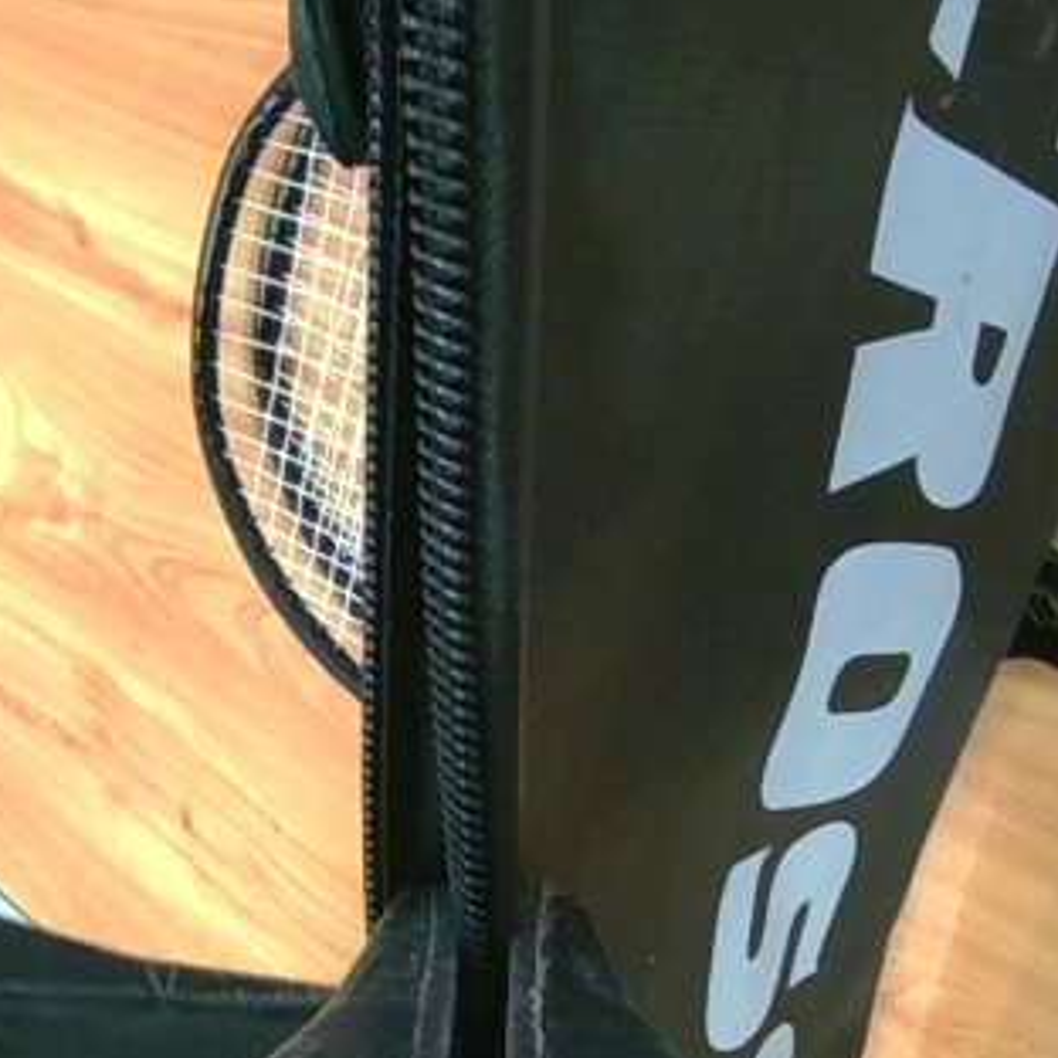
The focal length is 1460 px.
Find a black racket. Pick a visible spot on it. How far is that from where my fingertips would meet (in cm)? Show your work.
Where the fingertips would meet: pixel (418, 924), depth ≈ 14.9 cm
Black racket: pixel (286, 239), depth ≈ 41.5 cm
Forward = object depth − fingertip depth = 41.5 − 14.9 = 26.6 cm
Right of the fingertips ≈ -4.9 cm
Down from the fingertips ≈ -16.4 cm
Total distance = √(forward² + right² + down²) = √(26.6² + (-4.9)² + (-16.4)²) = 31.6 cm
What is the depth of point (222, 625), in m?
0.468
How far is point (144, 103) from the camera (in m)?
0.448
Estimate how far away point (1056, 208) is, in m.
0.206
